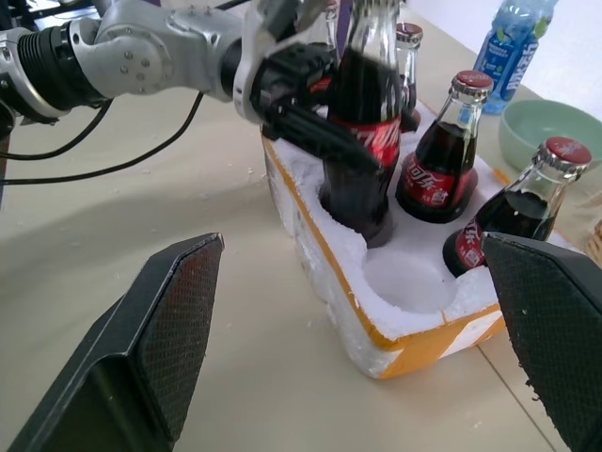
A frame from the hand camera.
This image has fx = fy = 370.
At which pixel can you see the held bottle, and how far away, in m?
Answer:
(x=362, y=146), 0.239 m
